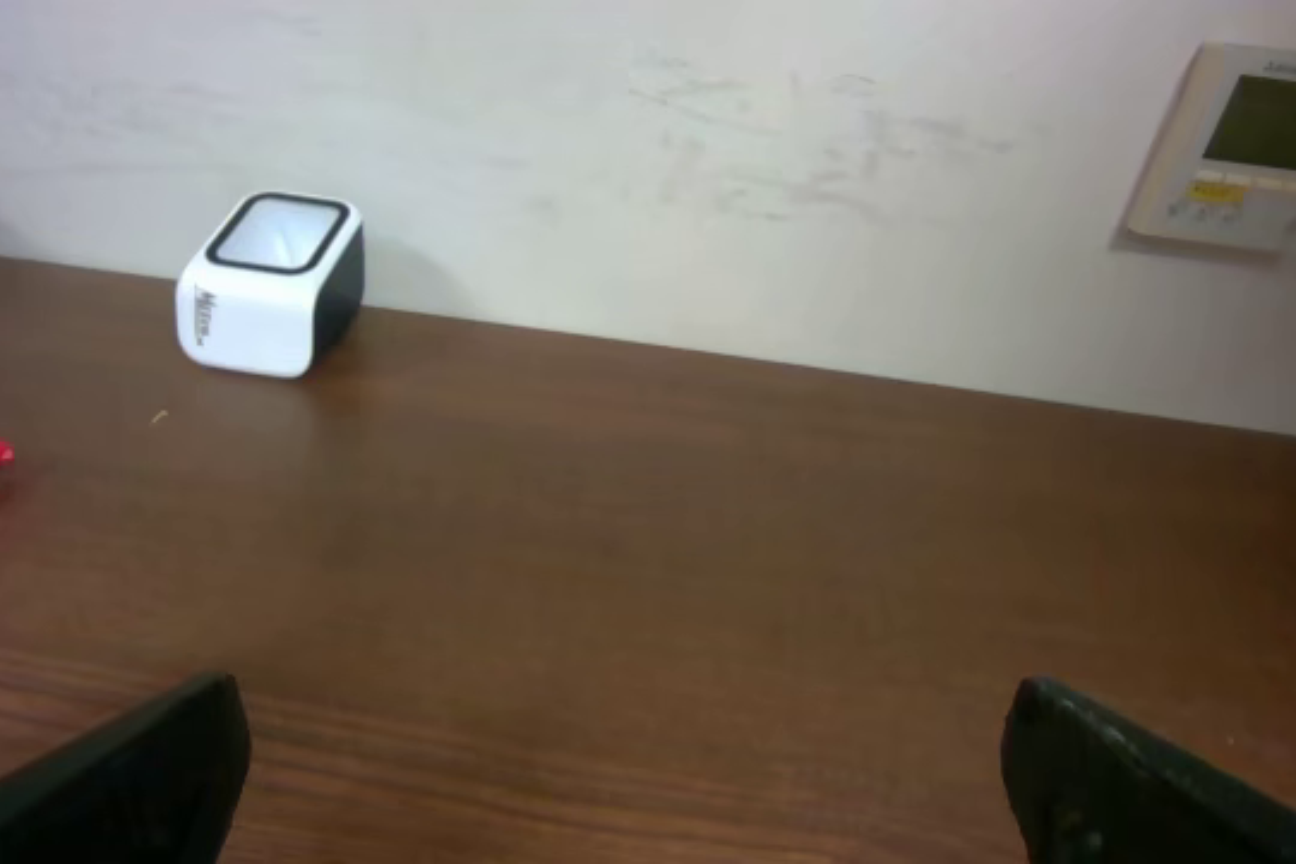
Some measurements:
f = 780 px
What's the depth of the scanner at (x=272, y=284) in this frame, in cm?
about 48.7 cm
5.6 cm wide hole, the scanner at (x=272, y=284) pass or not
no
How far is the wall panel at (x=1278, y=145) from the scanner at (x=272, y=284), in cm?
about 68.3 cm
